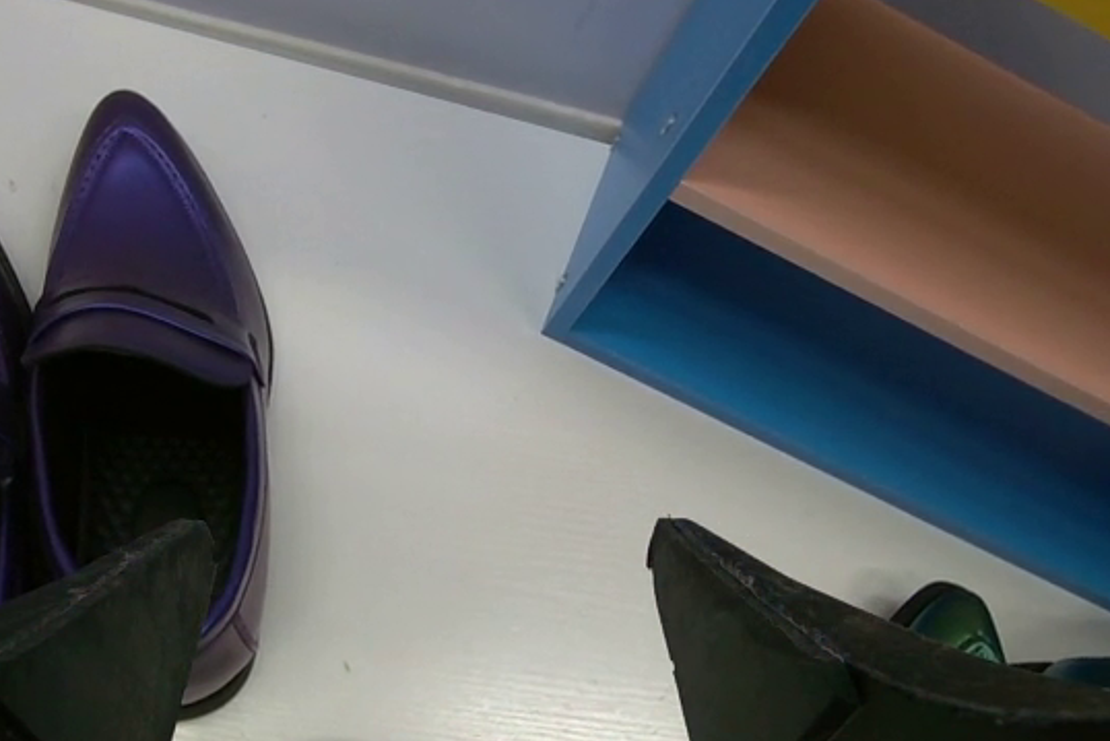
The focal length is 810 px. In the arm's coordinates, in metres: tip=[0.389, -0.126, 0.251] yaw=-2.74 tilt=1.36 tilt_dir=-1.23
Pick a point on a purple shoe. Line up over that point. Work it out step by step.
Purple shoe: pixel (151, 343)
Where the gripper would land: (303, 714)
Gap right in the image ≈ -0.076 m
Gap up in the image ≈ 0.119 m
Image right, in the arm's axes = (cos(yaw), sin(yaw)) = (cos(-2.74), sin(-2.74)) = (-0.920, -0.391)
Image up, in the arm's axes = (-sin(yaw), cos(yaw)) = (0.391, -0.920)
Move = gap right × image right + gap up × image up = -0.076 × (-0.920, -0.391) + 0.119 × (0.391, -0.920) = (0.116, -0.080) m
Goal = tip + move = (0.389, -0.126) + (0.116, -0.080) = (0.505, -0.206) m
Length of the move = √(0.116² + (-0.080)²) = 0.141 m
Lined up to begin with (within 0.02 m)? 0.141 ≥ 0.02, so no
